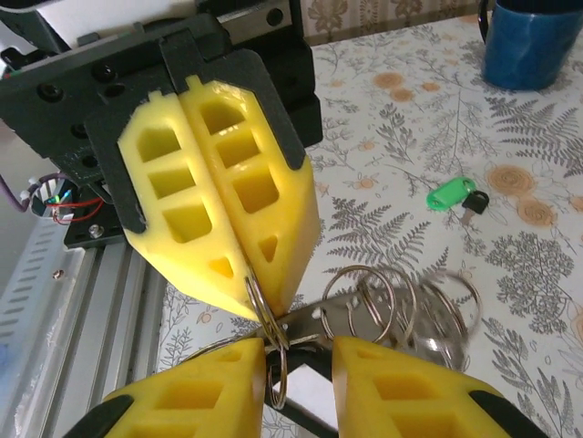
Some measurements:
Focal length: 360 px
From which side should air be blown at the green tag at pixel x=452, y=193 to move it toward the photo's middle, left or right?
right
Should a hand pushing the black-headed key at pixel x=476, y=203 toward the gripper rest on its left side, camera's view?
no
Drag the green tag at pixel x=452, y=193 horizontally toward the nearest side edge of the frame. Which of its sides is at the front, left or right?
right
